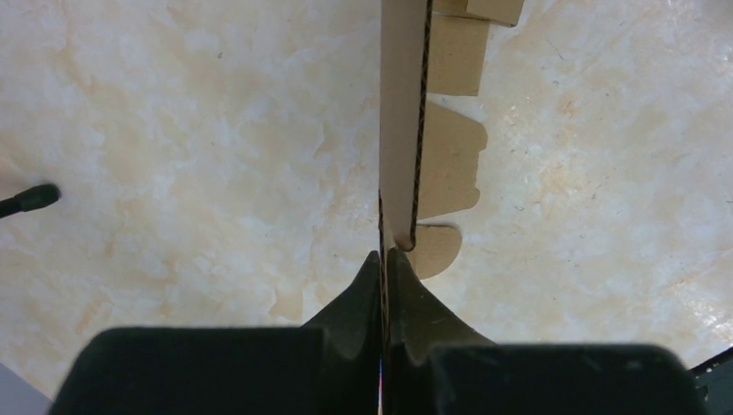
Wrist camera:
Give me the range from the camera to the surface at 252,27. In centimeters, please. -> 28.0 centimeters
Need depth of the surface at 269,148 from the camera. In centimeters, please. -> 31.0 centimeters
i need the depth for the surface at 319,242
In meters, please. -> 0.330 meters
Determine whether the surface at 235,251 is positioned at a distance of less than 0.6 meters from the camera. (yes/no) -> yes
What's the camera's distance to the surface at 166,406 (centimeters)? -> 3.2 centimeters
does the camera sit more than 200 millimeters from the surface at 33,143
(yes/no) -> yes
